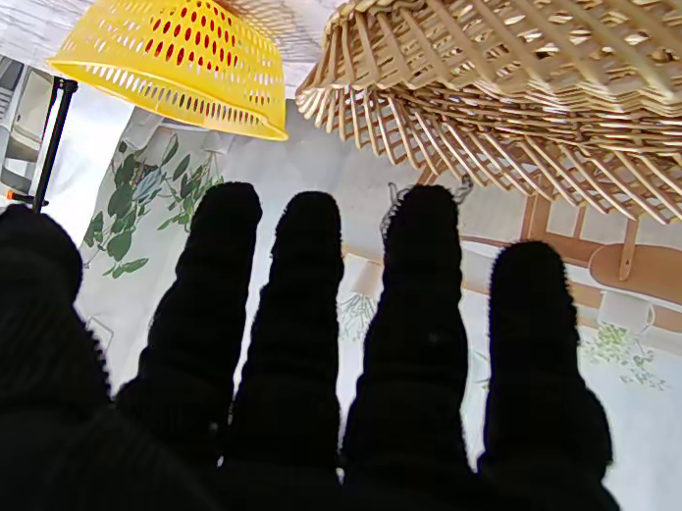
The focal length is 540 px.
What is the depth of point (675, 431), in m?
0.525
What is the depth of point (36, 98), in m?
1.420
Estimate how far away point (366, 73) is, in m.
0.208
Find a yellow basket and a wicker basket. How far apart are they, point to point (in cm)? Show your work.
Yellow basket: at (158, 47), depth ≈ 33.3 cm
Wicker basket: at (634, 64), depth ≈ 13.8 cm
Offset in the image plane ≈ 17.1 cm
Depth offset = 33.3 - 13.8 = 19.5 cm
Distance = √(offset in the image plane² + depth offset²) = √(17.1² + 19.5²) = 25.9 cm
